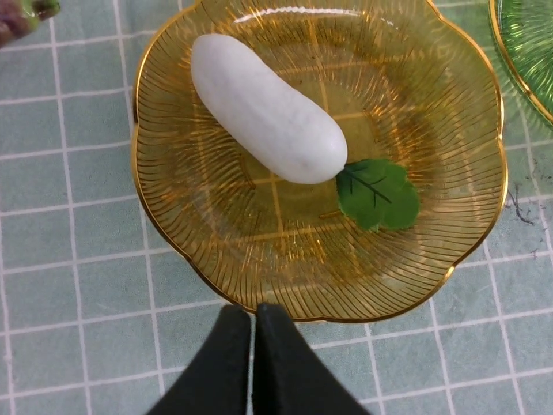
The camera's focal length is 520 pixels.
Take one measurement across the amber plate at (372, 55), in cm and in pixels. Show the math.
True size ≈ 24.4 cm
Edges: (133, 160), (505, 160)
Size in the image = 505 - 133 = 372 px
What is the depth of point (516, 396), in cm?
35.7
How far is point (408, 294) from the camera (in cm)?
33.5
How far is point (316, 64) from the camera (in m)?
0.386
